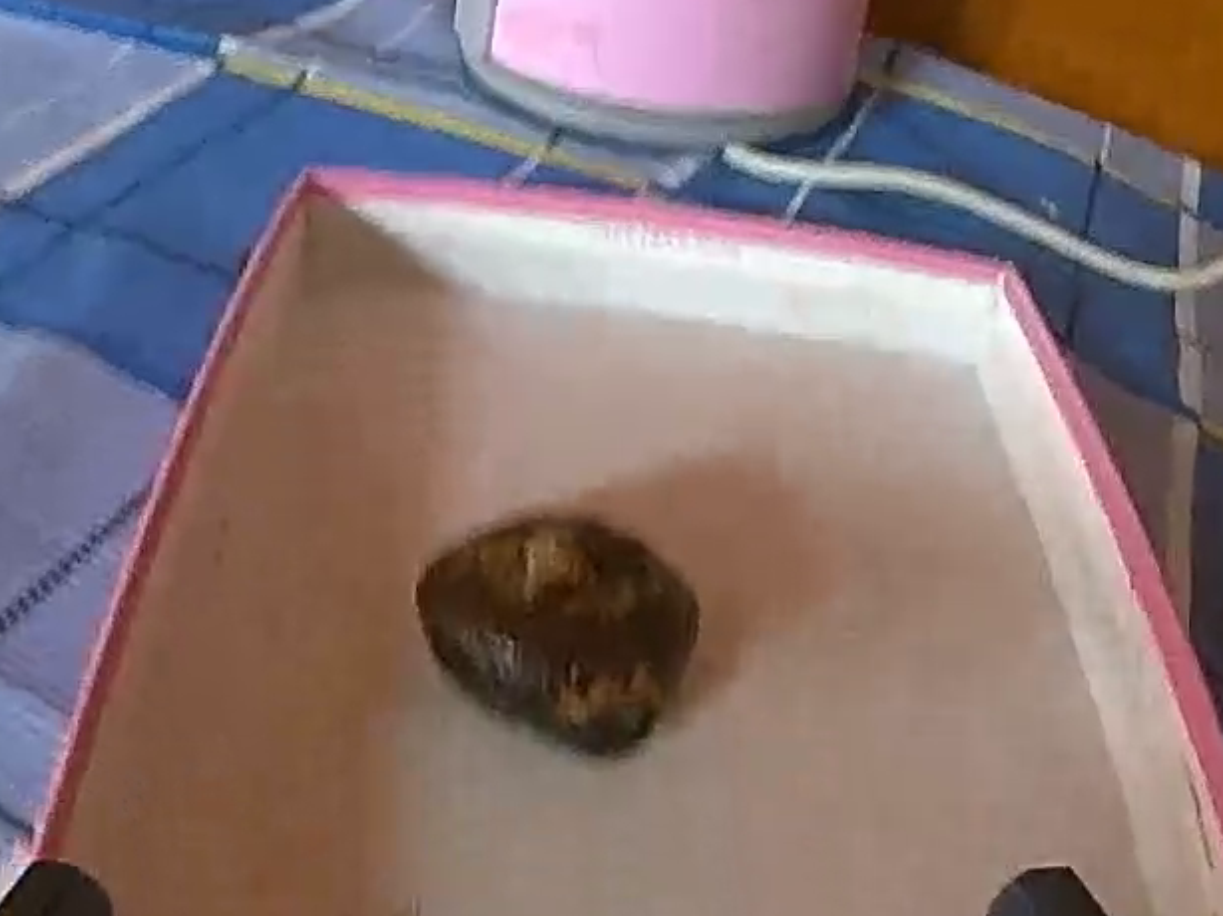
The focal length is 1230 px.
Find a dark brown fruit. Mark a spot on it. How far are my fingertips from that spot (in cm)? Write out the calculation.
Where the fingertips would meet: pixel (544, 851), depth: about 13.1 cm
Dark brown fruit: pixel (560, 624), depth: about 20.3 cm
Forward = object depth - fingertip depth = 20.3 - 13.1 = 7.2 cm
Right of the fingertips: about 0.3 cm
Down from the fingertips: about -1.9 cm
Total distance = sqrt(forward^2 + right^2 + down^2) = sqrt(7.2^2 + 0.3^2 + (-1.9)^2) = 7.5 cm
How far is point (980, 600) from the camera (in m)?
0.252
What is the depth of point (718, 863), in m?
0.199
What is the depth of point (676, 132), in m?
0.382
